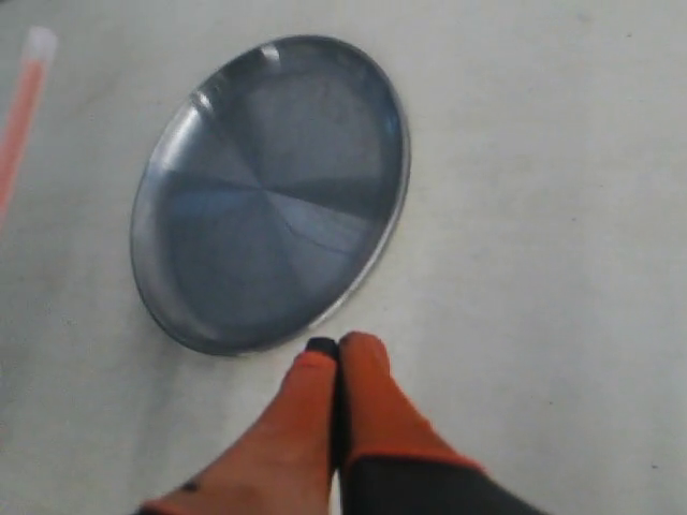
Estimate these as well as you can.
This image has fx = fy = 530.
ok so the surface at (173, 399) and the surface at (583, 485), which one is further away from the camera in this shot the surface at (173, 399)
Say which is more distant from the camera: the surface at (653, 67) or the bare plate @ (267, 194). the bare plate @ (267, 194)
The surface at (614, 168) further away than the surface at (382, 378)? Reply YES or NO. YES
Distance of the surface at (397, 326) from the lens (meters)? roughly 0.33 m
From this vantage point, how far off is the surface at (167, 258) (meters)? roughly 0.46 m
